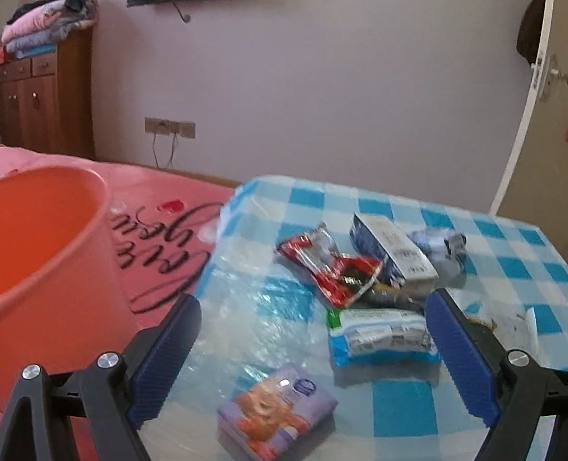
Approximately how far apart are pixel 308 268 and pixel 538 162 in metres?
1.203

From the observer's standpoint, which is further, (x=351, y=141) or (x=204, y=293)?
(x=351, y=141)

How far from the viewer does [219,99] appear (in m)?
1.468

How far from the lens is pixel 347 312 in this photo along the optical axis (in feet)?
0.940

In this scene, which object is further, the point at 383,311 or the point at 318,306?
the point at 318,306

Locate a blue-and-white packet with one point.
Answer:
(383,336)

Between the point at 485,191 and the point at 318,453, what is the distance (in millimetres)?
1659

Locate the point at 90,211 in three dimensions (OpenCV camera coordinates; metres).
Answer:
(-0.174, -0.014, 0.237)

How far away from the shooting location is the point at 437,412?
0.209m

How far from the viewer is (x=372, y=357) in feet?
0.796

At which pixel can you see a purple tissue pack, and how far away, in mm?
(274, 404), 194 mm

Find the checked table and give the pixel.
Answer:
[508,236]

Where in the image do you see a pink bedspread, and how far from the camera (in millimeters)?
(166,231), 559 millimeters

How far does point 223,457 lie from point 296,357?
0.112m

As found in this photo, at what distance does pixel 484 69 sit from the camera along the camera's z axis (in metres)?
1.082

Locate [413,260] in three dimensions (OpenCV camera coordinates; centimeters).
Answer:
(14.9, 3.6, 33.3)

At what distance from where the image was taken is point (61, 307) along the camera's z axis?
13.5 centimetres

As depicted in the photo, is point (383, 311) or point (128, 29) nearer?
point (383, 311)

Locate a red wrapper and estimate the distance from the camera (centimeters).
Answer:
(335, 268), 33.6 centimeters

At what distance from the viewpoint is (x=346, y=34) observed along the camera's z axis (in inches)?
46.08

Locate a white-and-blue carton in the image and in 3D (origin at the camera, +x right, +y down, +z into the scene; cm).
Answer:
(393, 253), at (12.4, 2.7, 33.7)

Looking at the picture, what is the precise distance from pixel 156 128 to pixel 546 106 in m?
1.942

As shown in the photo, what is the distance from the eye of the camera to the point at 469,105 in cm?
120.0
